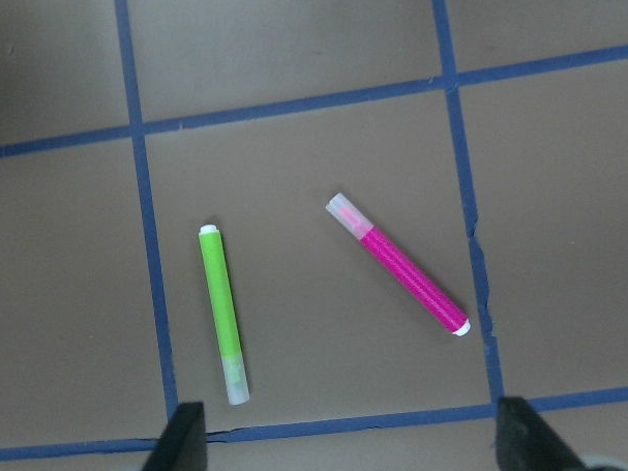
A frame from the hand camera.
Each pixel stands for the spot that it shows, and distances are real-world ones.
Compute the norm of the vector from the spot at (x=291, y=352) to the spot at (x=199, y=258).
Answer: approx. 10.0 cm
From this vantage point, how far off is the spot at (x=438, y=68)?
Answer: approx. 35.2 cm
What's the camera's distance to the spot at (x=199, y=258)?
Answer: approx. 36.7 cm
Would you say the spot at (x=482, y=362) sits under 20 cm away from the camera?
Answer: no
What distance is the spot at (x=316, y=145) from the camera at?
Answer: approx. 36.0 cm
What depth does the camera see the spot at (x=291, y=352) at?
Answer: approx. 35.9 cm
